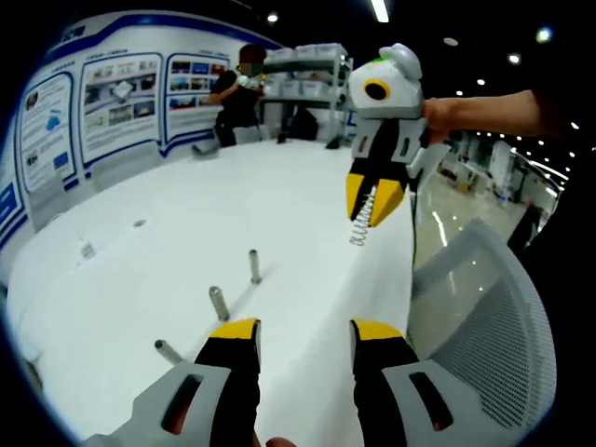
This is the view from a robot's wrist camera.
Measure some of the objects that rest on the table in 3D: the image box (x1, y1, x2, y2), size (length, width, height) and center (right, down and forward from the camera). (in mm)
metal cylinder: [209, 286, 230, 322], [14, 10, 57], [-92, 99, 208] mm
metal cylinder: [249, 250, 262, 284], [12, 6, 55], [-61, 65, 269] mm

